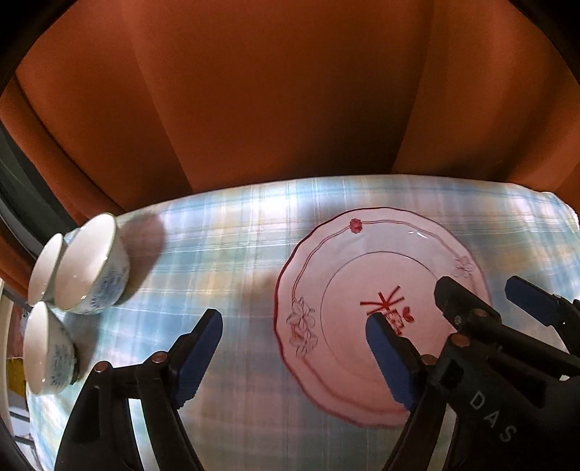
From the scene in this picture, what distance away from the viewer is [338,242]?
180 millimetres

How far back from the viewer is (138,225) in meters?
0.261

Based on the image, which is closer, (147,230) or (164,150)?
(164,150)

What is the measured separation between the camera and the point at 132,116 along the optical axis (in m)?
0.162

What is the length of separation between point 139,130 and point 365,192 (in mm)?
268

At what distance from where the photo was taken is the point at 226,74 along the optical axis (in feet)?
0.481

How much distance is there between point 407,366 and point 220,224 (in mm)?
224

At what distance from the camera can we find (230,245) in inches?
8.78

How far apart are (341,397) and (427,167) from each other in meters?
0.255

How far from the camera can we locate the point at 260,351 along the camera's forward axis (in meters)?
0.165

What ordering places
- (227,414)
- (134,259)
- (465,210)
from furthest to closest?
(134,259)
(465,210)
(227,414)

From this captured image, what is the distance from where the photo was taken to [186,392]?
6.5 cm

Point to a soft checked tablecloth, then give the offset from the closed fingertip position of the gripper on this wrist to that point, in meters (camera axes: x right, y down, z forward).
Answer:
[225,253], offset (-0.066, -0.035, 0.088)

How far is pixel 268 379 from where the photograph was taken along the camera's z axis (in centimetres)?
15.2

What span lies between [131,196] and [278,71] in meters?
0.268

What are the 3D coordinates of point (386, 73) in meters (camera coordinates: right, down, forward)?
(0.088, -0.167, 0.142)

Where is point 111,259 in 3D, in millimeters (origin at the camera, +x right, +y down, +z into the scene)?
(-169, 5, 160)

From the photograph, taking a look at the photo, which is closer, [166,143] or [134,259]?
[166,143]
